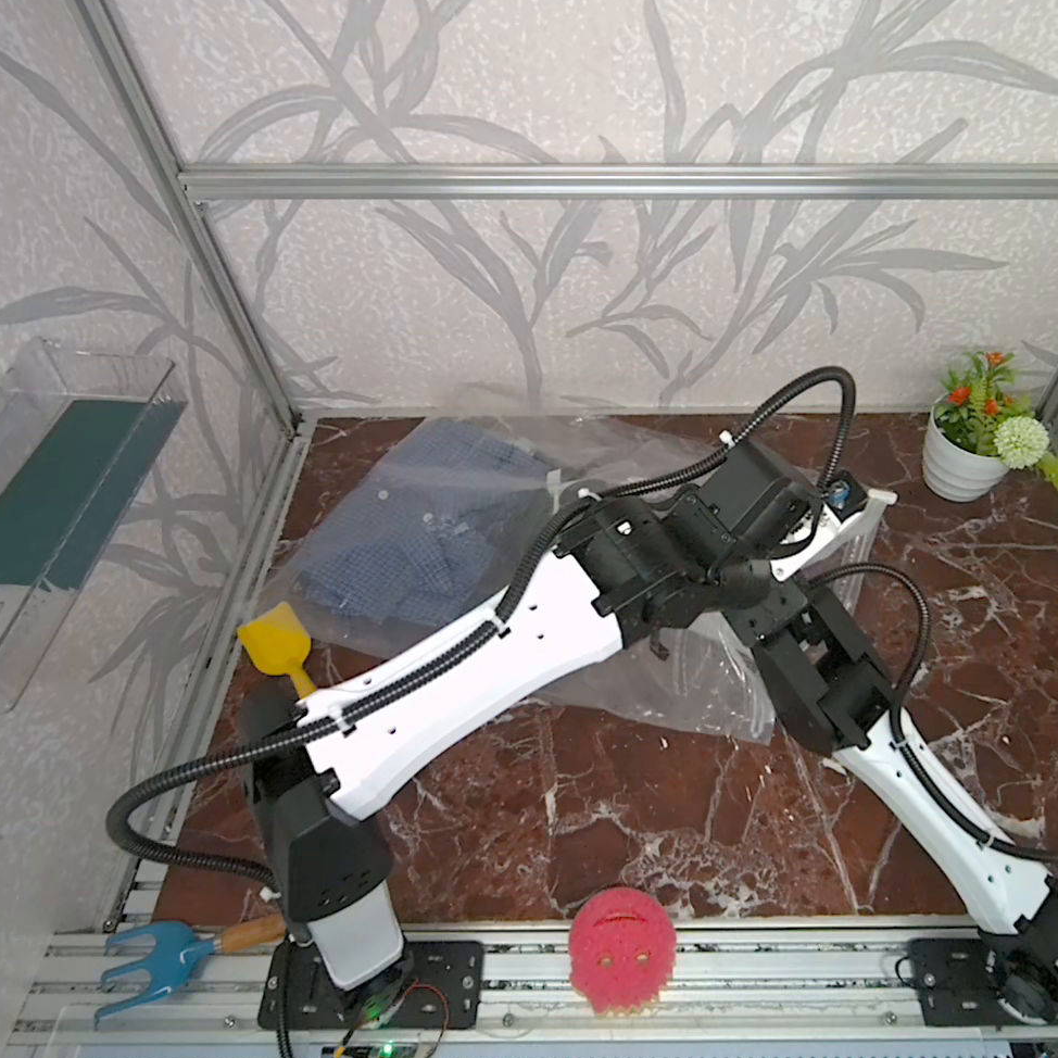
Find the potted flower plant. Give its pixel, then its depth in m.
(980, 429), 1.026 m
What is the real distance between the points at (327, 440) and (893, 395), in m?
0.877
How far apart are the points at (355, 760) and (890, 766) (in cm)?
45.7
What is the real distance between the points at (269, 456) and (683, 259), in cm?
70.1
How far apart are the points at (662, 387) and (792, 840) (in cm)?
66.9
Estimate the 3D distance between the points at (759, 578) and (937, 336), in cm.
73.4
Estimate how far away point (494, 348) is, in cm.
117.9
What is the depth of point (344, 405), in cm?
126.5
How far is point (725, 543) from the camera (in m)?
0.508
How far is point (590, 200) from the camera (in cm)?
100.2
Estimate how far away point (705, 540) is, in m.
0.514
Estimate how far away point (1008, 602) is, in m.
1.023
